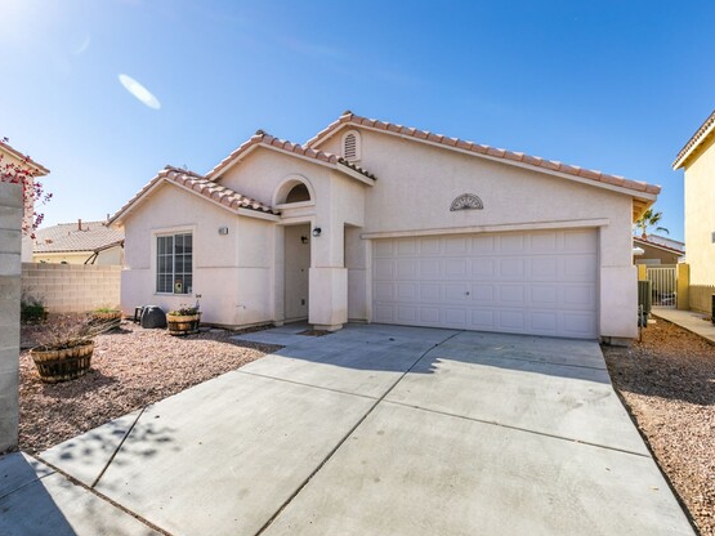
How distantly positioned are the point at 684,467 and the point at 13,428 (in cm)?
662

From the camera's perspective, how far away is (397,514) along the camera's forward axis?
2532mm

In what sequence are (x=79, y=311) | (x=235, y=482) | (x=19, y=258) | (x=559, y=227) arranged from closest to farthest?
(x=235, y=482)
(x=19, y=258)
(x=559, y=227)
(x=79, y=311)

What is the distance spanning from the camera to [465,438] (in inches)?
144

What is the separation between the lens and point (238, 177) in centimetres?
1148

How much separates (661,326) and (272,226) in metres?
13.2

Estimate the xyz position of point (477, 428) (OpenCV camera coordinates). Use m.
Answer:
(1.38, 1.84, 3.87)

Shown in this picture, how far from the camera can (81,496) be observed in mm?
2805

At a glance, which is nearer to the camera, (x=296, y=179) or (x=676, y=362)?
(x=676, y=362)

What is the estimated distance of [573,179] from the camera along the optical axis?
324 inches

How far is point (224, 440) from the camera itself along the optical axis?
3701mm

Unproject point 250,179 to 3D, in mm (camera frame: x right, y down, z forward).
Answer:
(-3500, -2895, 11232)

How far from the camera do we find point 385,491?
2793 millimetres

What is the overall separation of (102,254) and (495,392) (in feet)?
94.9

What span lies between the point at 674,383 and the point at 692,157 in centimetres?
1624

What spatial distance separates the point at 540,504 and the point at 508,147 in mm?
8573

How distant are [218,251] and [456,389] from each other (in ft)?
25.0

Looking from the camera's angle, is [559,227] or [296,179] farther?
[296,179]

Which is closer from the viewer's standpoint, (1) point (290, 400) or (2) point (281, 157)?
(1) point (290, 400)

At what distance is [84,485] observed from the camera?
2.96 meters

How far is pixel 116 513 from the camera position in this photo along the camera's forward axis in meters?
2.61

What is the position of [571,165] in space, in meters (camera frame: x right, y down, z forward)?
(5.25, -2.52, 8.26)

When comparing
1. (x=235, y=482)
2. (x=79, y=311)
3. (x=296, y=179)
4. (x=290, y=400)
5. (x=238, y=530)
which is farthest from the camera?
(x=79, y=311)
